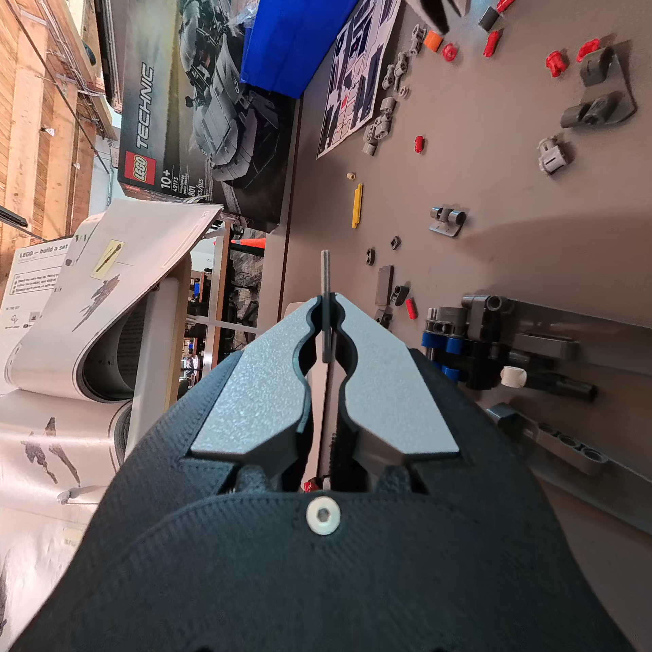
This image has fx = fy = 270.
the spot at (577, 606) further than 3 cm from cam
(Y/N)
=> Y
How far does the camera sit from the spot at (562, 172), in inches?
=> Approximately 4.9 in.
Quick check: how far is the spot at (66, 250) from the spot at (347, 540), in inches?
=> Just about 18.9 in.
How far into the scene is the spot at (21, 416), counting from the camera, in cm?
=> Roughly 27.9 cm from the viewpoint.
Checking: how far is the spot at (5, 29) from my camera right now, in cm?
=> 368.2 cm or so.
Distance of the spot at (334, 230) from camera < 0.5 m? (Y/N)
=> Y
